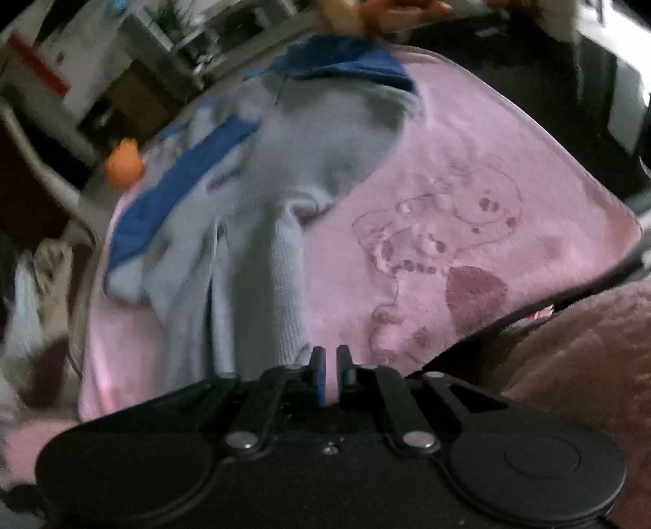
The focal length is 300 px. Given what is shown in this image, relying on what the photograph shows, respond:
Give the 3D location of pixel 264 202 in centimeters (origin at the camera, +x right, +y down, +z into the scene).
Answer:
(-7.2, -8.5, 31.2)

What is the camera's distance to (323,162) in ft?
1.02

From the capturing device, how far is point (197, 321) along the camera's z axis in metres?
0.26

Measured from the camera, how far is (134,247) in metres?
0.38

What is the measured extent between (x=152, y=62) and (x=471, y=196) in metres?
2.49

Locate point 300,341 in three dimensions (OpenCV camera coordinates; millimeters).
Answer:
(-21, 40, 199)

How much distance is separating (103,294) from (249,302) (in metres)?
0.37

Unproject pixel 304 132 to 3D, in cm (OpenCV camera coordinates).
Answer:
(-3.5, -18.9, 35.0)

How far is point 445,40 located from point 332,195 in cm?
34.5

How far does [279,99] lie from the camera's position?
42.0cm

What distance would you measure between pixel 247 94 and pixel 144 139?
7.050 feet

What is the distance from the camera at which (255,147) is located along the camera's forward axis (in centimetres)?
38.5

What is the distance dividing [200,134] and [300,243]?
385 mm

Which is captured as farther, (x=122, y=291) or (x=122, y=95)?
(x=122, y=95)

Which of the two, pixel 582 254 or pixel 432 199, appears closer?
pixel 582 254

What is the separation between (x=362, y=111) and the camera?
0.31 m

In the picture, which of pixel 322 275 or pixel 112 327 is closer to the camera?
pixel 322 275

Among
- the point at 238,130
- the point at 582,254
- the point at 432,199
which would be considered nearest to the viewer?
the point at 582,254

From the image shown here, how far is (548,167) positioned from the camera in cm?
20.7

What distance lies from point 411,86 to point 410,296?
251mm

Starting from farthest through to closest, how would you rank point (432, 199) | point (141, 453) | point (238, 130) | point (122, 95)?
point (122, 95) → point (238, 130) → point (432, 199) → point (141, 453)

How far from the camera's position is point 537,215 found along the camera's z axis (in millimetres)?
196

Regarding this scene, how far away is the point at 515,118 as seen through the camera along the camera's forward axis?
0.24 m
